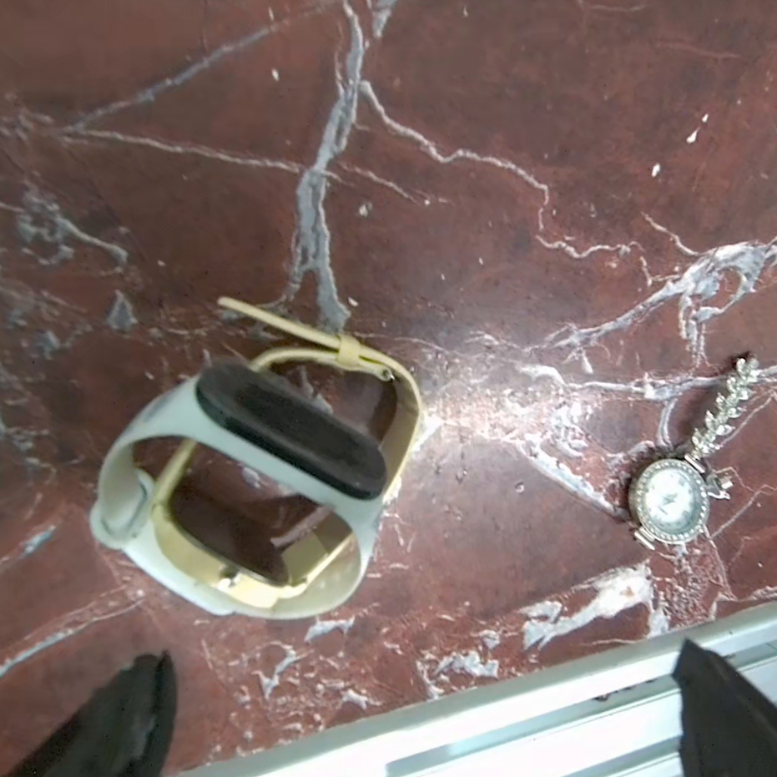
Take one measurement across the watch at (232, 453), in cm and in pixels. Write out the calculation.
Real size: about 5.6 cm
Opposite edges: (136, 415), (381, 514)
Apparent size = sqrt((381 - 136)^2 + (514 - 415)^2) = 264 px
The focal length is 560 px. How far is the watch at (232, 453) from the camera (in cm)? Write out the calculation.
Distance = focal length * real size / apparent size = 560 * 5.6 / 264 = 11.9 cm
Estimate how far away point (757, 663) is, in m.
0.23
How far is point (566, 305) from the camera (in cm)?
17.2
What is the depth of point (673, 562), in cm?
20.9
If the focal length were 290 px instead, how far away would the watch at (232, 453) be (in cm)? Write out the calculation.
Distance = focal length * real size / apparent size = 290 * 5.6 / 264 = 6.2 cm
